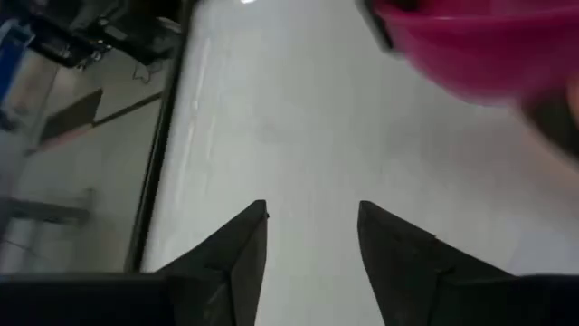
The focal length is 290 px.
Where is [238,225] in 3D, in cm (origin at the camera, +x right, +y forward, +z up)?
(-1.5, 8.4, -1.7)

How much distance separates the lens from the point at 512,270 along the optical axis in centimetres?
20.2

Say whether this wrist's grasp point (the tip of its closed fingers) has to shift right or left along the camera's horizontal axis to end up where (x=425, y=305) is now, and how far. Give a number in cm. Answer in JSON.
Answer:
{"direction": "right", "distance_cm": 1.9}

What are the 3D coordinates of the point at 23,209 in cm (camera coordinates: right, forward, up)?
(-244.8, 264.7, -39.7)

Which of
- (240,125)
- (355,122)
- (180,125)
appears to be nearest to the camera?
(355,122)

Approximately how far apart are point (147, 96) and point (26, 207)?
60.69 inches

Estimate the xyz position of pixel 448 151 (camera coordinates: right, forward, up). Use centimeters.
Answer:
(13.3, 24.9, 1.2)

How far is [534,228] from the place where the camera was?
202 millimetres

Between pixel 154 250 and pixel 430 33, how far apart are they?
1.477 feet

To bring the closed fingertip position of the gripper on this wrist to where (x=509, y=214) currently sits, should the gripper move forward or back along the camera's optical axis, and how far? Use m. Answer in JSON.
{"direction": "forward", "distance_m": 0.103}

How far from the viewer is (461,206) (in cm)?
23.1

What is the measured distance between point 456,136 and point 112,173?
2.76 m

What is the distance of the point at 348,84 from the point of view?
1.071 ft

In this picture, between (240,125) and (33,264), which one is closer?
(240,125)

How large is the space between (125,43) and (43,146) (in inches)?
92.17

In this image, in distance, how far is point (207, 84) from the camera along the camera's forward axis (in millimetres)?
487

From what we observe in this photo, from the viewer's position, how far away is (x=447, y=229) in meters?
0.23

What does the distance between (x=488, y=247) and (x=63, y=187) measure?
3.73m

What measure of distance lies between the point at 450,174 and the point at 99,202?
2.82 m

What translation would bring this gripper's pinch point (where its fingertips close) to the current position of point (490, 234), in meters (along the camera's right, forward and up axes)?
(0.137, 0.105, -0.032)

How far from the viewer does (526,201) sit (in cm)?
20.9

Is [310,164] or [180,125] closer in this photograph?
[310,164]

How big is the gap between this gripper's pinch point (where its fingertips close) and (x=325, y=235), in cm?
18.9

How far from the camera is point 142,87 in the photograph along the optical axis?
2656 millimetres

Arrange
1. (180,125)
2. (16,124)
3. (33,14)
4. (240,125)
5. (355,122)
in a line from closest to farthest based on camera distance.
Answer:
(355,122)
(240,125)
(180,125)
(33,14)
(16,124)

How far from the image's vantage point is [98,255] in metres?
2.20

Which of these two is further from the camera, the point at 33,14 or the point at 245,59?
the point at 33,14
